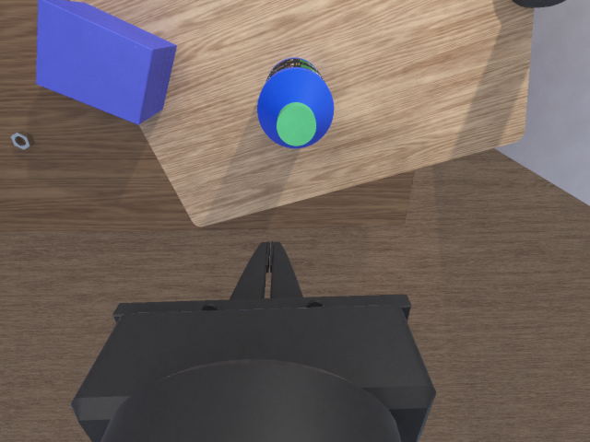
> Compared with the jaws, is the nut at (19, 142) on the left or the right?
left
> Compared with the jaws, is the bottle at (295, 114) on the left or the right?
right
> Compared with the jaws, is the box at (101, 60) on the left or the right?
left
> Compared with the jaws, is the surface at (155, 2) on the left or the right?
left
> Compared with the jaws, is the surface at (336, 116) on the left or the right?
right
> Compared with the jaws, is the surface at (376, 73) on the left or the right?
right
